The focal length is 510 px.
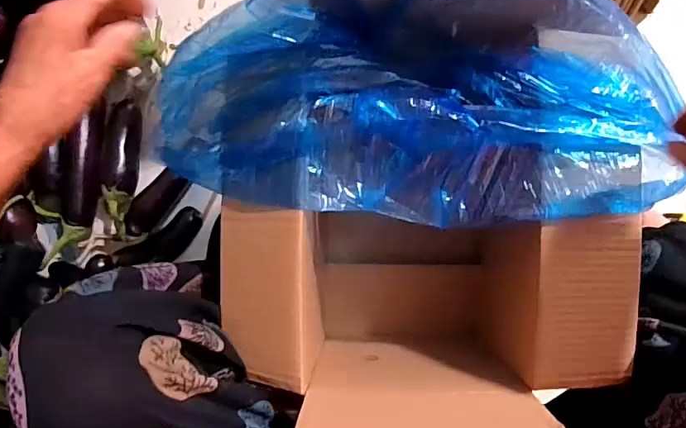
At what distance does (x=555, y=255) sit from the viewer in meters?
0.358

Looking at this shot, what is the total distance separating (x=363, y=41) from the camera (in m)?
0.377

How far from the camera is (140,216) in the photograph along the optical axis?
61.9cm

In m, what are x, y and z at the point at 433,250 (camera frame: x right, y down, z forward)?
(0.103, 0.042, 0.578)

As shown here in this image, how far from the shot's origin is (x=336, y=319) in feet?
1.867

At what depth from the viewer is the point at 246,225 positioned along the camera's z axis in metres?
0.394

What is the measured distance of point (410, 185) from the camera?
0.371 m

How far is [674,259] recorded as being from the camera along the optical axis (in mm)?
388

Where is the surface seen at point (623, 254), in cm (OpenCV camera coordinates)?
(21.5, 3.1, 34.9)

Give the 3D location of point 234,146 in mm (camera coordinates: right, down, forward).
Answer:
(-86, -53, 395)

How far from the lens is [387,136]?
369 millimetres

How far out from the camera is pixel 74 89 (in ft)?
0.834
